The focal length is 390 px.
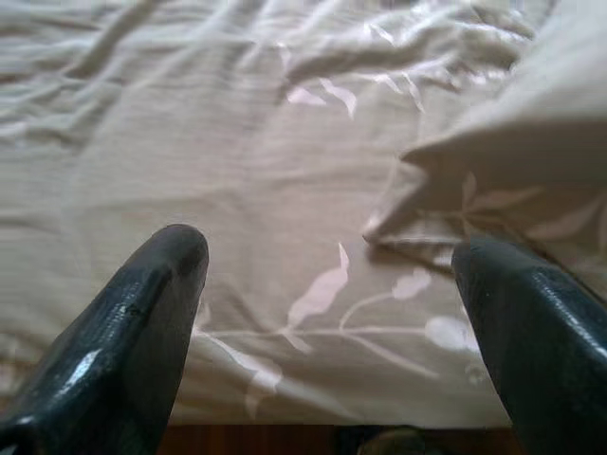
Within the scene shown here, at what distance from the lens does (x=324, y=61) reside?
335 mm

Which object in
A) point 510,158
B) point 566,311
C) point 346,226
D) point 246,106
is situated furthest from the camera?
point 246,106

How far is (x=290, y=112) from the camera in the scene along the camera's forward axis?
0.320 metres

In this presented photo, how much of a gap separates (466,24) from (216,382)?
0.366m

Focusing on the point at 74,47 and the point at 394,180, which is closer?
the point at 394,180

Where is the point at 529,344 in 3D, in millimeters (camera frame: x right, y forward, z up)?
(41, 69, -21)

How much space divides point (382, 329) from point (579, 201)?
0.152 m

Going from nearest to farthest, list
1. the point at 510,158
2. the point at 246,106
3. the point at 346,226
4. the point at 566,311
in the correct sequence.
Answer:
the point at 566,311, the point at 510,158, the point at 346,226, the point at 246,106

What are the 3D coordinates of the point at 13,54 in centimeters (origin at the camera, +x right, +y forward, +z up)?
(-26.7, 34.6, 16.1)

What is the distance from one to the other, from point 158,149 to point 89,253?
0.097 metres

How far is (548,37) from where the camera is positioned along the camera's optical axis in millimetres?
267

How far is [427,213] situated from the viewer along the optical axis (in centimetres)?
27.5

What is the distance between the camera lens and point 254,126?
317mm

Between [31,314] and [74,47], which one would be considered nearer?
[31,314]

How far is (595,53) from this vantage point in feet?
0.696

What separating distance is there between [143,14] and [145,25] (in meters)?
0.014

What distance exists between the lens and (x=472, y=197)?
0.274m

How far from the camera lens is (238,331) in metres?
0.265

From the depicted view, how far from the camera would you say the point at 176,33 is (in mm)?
350

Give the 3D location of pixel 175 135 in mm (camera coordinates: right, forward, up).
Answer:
(-107, 315, 78)

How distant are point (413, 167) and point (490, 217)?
0.066 metres

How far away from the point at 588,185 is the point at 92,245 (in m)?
0.342

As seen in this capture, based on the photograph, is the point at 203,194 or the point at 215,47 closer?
the point at 203,194
